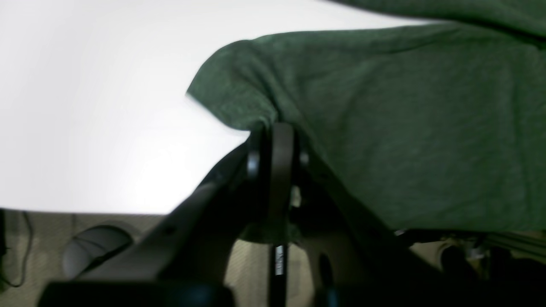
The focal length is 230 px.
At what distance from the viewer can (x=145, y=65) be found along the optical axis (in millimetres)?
107

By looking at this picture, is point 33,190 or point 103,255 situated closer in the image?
point 33,190

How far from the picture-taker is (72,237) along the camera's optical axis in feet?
2.329

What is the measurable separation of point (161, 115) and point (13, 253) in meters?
1.037

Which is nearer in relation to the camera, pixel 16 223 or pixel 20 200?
pixel 20 200

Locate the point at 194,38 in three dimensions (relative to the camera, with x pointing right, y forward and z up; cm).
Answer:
(-4.0, 11.1, 5.7)

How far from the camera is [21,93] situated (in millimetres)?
98

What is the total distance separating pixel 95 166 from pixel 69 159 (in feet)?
0.036

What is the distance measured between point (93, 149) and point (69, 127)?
0.014 m

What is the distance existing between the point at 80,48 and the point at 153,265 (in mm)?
107

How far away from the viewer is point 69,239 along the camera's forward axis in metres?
0.719

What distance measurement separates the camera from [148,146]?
108 mm

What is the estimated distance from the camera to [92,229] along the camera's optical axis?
2.341 feet

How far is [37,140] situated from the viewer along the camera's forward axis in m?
0.100

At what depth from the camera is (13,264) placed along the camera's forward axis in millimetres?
708

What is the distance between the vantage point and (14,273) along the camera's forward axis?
708 millimetres

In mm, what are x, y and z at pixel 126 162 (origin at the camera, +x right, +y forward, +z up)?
(-70, 106, -3)

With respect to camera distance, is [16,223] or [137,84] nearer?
[137,84]

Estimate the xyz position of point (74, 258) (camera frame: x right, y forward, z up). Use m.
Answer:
(-0.618, 0.693, -0.310)

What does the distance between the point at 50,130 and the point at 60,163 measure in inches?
0.59
